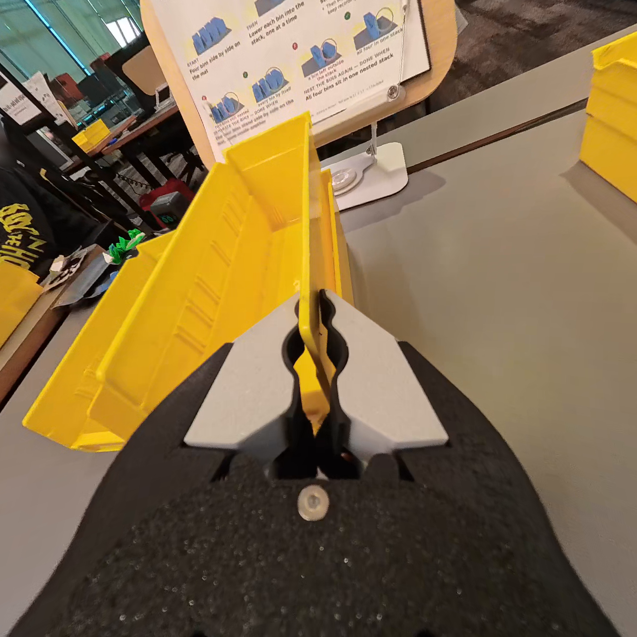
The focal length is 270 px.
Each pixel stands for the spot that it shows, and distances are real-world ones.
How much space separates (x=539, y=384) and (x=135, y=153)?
3.13m

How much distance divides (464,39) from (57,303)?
10.846 ft

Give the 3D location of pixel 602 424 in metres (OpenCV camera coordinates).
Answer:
(0.193, 0.072, 0.182)

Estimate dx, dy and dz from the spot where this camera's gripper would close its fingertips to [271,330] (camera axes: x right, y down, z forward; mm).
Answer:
(-17, 20, -51)

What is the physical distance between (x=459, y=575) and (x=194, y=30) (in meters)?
0.51

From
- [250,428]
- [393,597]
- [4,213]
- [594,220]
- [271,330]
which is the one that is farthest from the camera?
[4,213]

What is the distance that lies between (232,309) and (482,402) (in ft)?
0.72

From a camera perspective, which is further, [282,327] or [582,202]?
[582,202]

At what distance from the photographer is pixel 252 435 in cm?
6.5

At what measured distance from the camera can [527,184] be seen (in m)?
0.32

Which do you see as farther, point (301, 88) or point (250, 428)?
point (301, 88)

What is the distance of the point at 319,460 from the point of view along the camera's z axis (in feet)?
0.63

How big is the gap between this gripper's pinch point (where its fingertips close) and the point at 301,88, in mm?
319

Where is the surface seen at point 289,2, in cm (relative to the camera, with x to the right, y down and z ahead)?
(-3.3, -35.4, 30.0)

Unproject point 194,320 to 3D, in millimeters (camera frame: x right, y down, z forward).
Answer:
(-86, 1, 185)

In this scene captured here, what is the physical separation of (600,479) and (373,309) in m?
0.21

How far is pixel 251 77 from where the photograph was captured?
1.093 feet

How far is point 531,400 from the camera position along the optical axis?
0.672 feet

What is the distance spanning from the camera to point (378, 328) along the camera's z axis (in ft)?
0.34

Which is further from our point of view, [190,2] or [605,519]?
[190,2]

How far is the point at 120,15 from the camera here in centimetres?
486.2

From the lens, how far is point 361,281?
13.45 inches

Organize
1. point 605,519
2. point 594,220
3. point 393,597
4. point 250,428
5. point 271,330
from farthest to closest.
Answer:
point 594,220 > point 605,519 > point 271,330 > point 250,428 > point 393,597

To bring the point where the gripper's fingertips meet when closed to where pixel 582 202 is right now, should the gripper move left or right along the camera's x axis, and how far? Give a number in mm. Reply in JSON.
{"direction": "right", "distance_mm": 278}

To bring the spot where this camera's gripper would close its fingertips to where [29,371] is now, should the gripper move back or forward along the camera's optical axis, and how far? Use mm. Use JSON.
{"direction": "forward", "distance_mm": 405}

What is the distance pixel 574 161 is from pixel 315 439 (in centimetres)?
42.5

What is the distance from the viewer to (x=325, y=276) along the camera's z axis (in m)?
0.16
